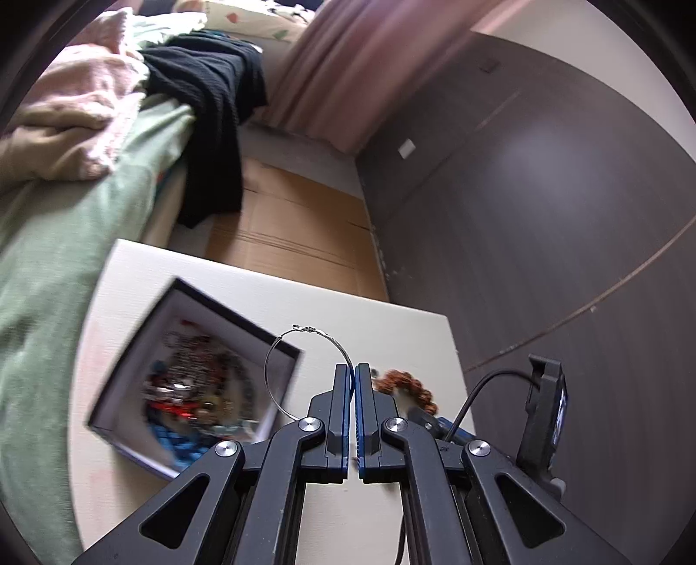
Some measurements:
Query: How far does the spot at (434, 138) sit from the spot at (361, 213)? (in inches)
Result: 19.9 in
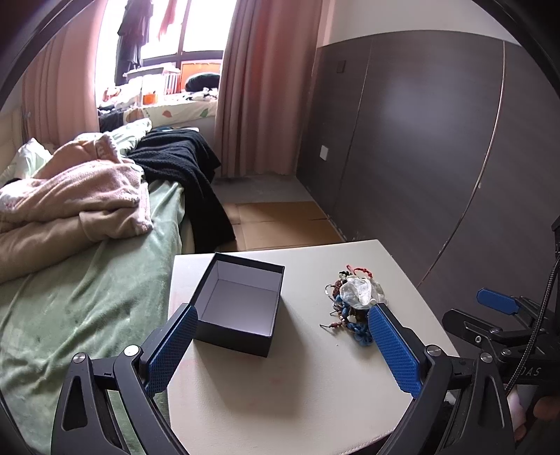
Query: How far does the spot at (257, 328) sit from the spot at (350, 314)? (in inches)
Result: 5.2 in
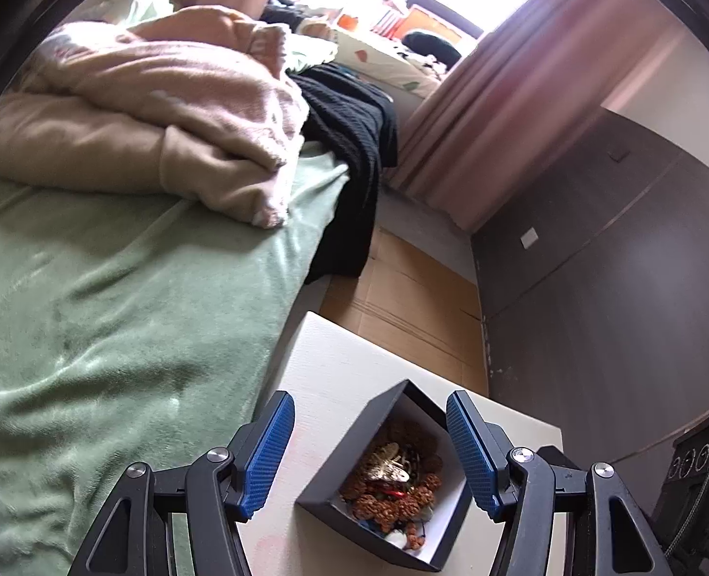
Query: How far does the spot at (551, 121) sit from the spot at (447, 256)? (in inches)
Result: 35.2 in
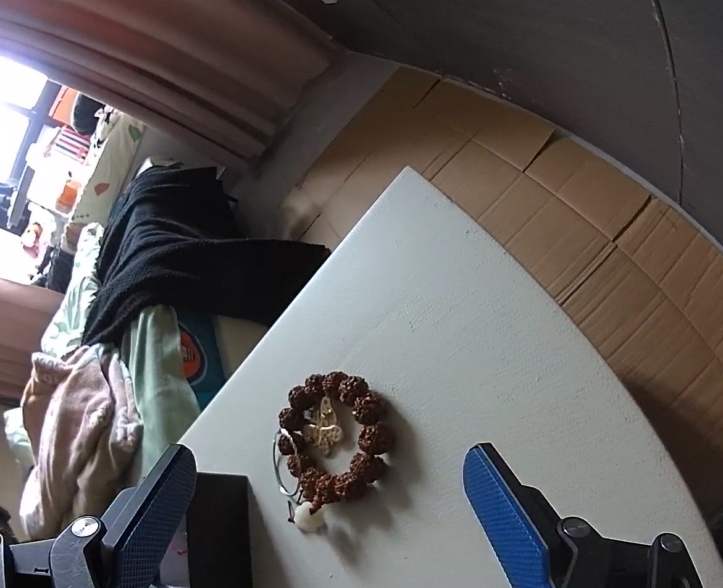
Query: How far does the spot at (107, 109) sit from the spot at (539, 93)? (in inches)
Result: 59.4 in
